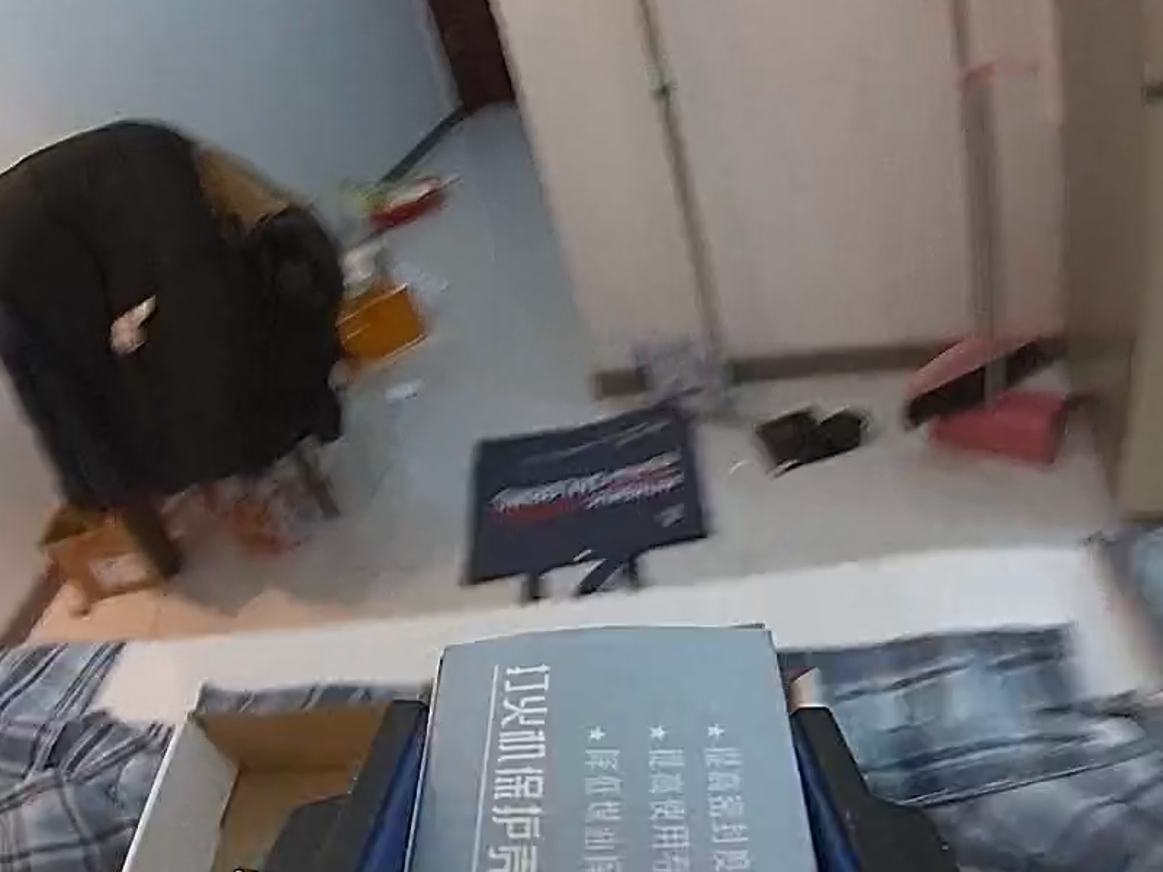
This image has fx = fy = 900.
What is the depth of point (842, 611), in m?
0.352
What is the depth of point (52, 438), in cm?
135.8
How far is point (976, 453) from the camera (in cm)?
143.9
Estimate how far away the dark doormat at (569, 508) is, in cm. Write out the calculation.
Actual size: about 42.9 cm
Opposite edges: (467, 529), (702, 481)
Apparent size = sqrt((702 - 467)^2 + (529 - 481)^2) = 240 px
Distance = focal length * actual size / apparent size = 900 * 42.9 / 240 = 160.9 cm
